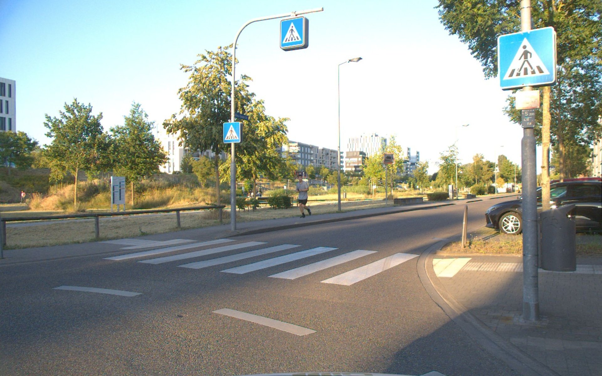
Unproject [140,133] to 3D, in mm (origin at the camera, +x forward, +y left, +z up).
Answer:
(40825, 13345, 3999)

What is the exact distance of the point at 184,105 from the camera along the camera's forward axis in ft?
65.1

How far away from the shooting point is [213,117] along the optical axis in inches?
777

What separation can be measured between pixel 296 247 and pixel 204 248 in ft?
7.24

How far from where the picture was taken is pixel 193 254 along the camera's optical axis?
11003mm

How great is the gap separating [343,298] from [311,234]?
8.41 meters

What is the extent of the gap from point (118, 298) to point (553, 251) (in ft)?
28.3

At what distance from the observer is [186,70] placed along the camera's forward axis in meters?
19.9

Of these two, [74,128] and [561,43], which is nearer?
[561,43]

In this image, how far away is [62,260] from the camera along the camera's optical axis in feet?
34.4

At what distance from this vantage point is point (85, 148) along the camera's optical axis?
108ft

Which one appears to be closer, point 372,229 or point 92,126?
point 372,229

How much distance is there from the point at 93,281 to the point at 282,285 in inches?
120

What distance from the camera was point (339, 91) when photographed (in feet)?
83.6

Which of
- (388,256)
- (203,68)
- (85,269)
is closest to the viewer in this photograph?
(85,269)

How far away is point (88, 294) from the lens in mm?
7150

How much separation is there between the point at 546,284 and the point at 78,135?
30083 millimetres

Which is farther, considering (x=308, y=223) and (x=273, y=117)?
(x=273, y=117)

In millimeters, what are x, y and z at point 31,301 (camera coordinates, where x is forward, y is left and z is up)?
(6761, 3666, -1481)

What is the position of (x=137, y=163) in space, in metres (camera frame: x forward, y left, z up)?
(39.68, 13.19, 1.61)

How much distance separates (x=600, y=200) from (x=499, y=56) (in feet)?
33.9

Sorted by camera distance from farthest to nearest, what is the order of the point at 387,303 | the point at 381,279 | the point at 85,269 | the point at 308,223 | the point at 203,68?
the point at 203,68
the point at 308,223
the point at 85,269
the point at 381,279
the point at 387,303

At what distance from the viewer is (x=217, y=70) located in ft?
64.9
